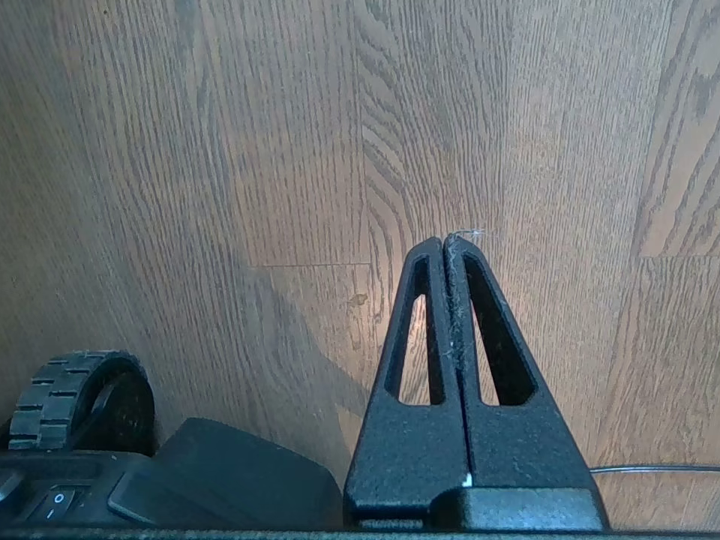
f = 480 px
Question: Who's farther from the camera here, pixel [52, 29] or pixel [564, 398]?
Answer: Pixel [564, 398] is further.

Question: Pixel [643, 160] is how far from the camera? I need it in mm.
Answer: Pixel [643, 160] sits about 402 mm away.

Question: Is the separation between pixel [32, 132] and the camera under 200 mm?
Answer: no

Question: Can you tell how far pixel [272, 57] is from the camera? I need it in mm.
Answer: That's 409 mm.

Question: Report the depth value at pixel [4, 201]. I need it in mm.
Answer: Estimated at 490 mm.

